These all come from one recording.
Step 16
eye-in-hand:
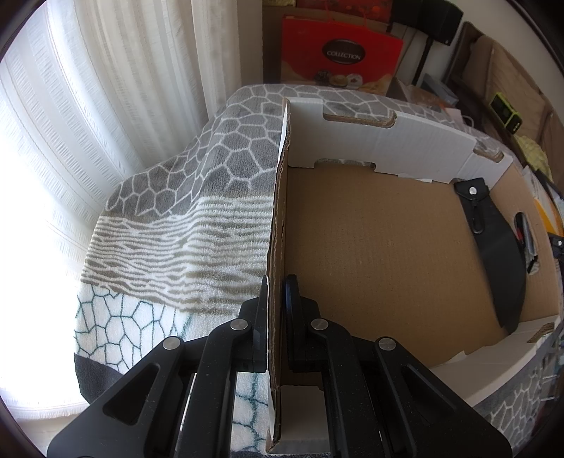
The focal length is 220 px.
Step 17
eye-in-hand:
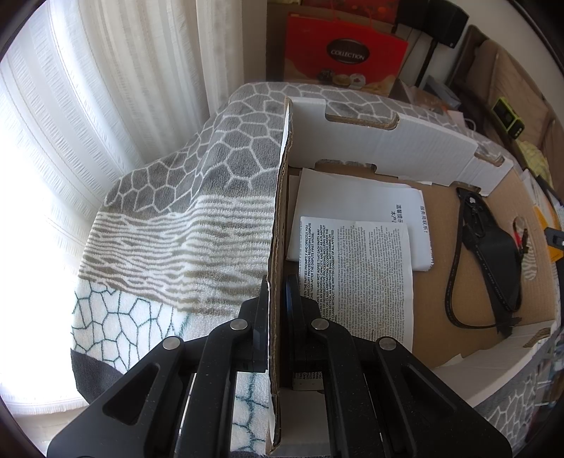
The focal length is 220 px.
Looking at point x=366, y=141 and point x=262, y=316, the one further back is point x=366, y=141.
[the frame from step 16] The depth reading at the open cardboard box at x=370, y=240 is fourteen centimetres.
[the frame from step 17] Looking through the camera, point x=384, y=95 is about fifty-two centimetres away.
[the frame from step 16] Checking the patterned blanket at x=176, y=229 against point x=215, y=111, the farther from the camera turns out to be point x=215, y=111.
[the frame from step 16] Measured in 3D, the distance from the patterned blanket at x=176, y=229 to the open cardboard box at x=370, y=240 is seventeen centimetres.
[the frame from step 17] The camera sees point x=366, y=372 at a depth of six centimetres.
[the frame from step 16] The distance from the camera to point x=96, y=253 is nineteen centimetres.
